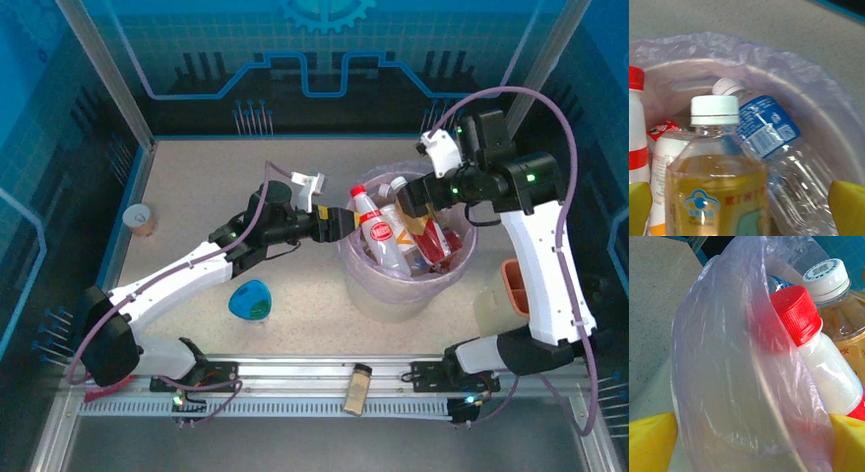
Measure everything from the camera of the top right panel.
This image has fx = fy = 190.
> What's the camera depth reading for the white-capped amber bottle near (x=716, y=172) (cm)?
10.4 centimetres
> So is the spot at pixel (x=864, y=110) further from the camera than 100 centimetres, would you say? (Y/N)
N
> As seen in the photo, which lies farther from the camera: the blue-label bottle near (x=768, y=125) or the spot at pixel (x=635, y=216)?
the blue-label bottle near (x=768, y=125)
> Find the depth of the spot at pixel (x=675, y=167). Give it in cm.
11.4 centimetres
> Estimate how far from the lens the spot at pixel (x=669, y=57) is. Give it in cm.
15.9 centimetres
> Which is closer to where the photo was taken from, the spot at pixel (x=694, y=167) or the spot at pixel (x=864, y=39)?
the spot at pixel (x=694, y=167)
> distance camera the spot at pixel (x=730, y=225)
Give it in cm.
9.9 centimetres
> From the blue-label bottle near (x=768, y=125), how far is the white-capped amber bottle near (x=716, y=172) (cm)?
6.3 centimetres
